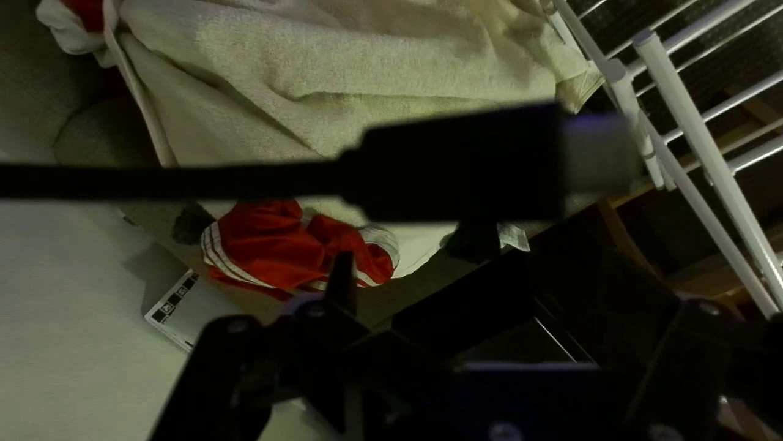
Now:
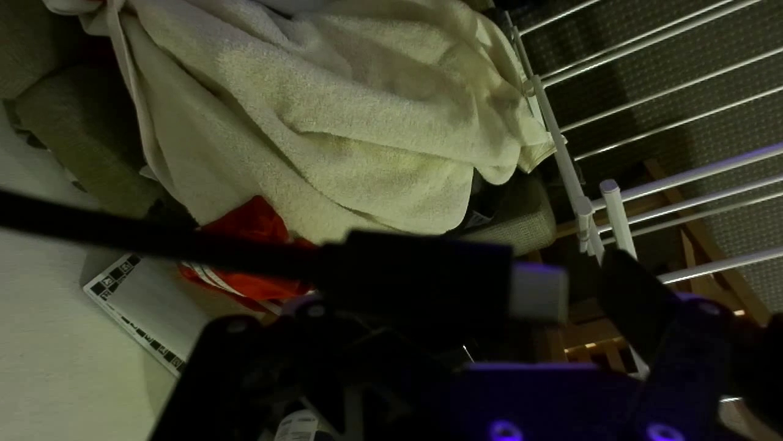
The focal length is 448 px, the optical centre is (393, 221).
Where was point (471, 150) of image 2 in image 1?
[491, 84]
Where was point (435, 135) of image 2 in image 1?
[443, 73]
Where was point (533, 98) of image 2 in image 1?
[556, 17]
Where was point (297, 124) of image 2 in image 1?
[289, 89]
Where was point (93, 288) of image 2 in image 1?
[154, 315]
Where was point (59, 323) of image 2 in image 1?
[126, 353]
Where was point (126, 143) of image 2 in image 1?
[152, 163]
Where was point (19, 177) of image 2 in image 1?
[74, 220]
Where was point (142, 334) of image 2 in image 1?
hidden
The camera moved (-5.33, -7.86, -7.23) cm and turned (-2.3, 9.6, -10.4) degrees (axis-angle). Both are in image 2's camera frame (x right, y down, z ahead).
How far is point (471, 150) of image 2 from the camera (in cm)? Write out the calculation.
Match in image 1: (491, 84)
Lens distortion: small
Without the rotation = (491, 84) rotated by (2.3, -9.6, 10.4) degrees = (440, 81)
Disparity in y = 81 − 150 = -69 px
Pixels from centre = 81 − 221 = -140 px
Depth = (focal length × move down − pixels from centre × move ahead) ÷ disparity = (448 × (-7.86) − (-140) × (-7.23)) ÷ (-69) = (-3521.28 − 1012.2) ÷ (-69) = -4533.48 ÷ (-69) = 65.7 cm
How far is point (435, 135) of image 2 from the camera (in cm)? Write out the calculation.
Match in image 1: (443, 73)
Lens distortion: small
Without the rotation = (443, 73) rotated by (2.3, -9.6, 10.4) degrees = (396, 59)
Disparity in y = 59 − 135 = -76 px
Pixels from centre = 59 − 221 = -162 px
Depth = (focal length × move down − pixels from centre × move ahead) ÷ disparity = (448 × (-7.86) − (-162) × (-7.23)) ÷ (-76) = (-3521.28 − 1171.26) ÷ (-76) = -4692.54 ÷ (-76) = 61.7 cm
